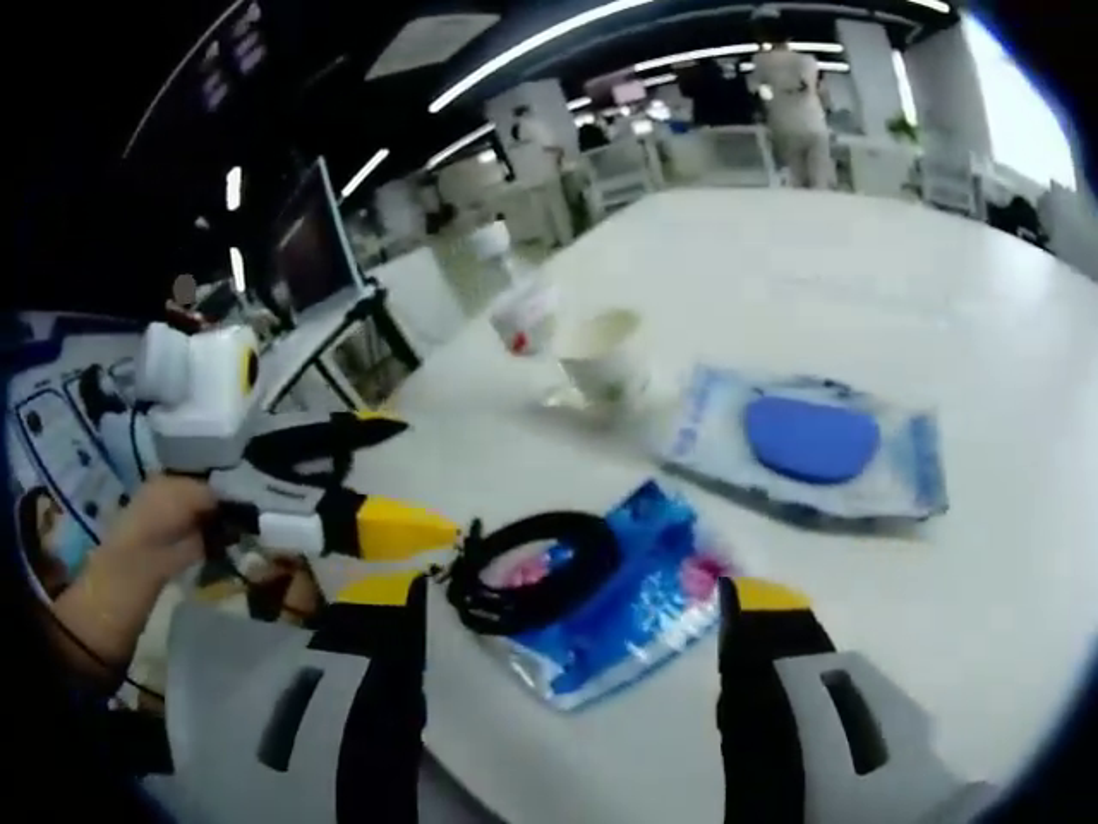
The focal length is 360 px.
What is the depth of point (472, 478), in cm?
32.2
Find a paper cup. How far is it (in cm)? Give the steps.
Position in the image: (601, 356)
Edges: (570, 379), (639, 348)
Size in pixels = √((639 - 570)² + (379 - 348)²) = 76 px
True size ≈ 5.5 cm
Distance from the camera = focal length × true size / size in pixels = 360 × 5.5 / 76 = 26.1 cm
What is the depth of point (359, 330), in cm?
160.9
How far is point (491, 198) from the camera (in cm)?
362.2
